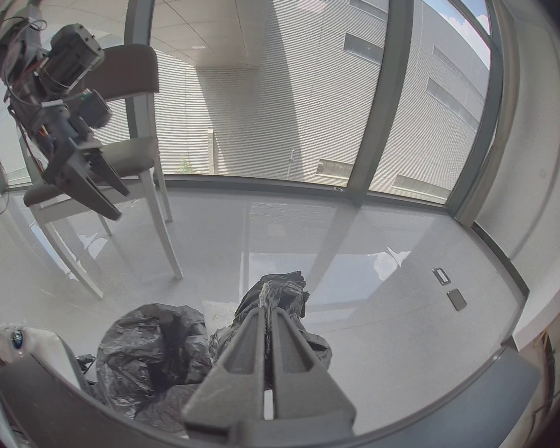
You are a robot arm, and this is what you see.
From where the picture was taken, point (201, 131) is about 856 mm away.
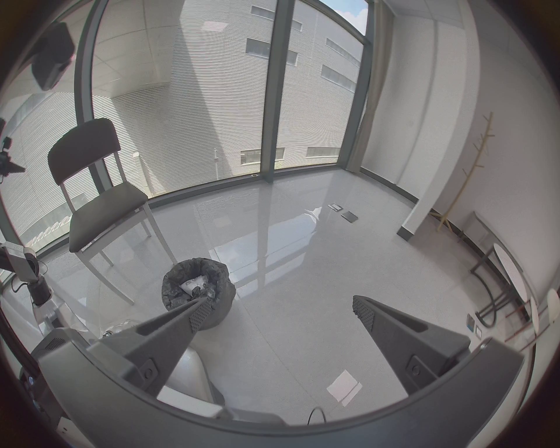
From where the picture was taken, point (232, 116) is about 1060 mm away.
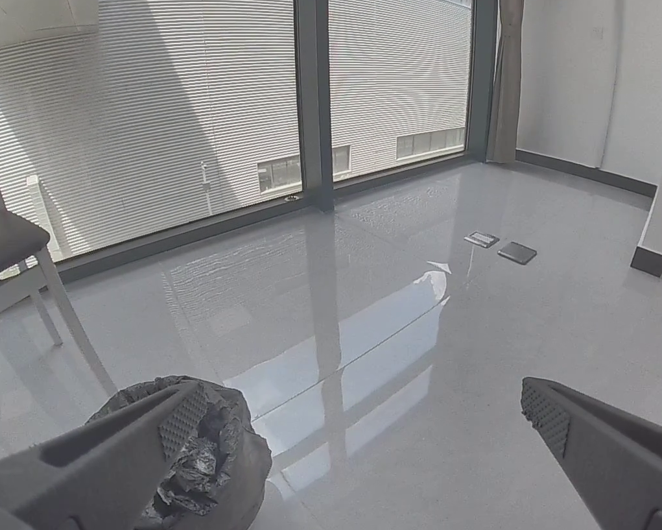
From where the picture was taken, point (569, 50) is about 1560 mm away.
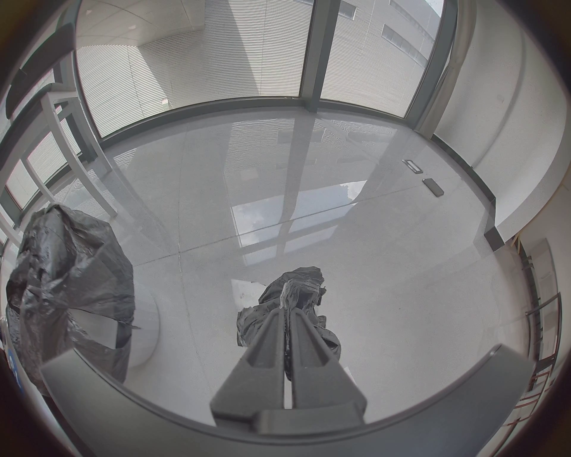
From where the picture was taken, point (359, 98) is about 966 mm away.
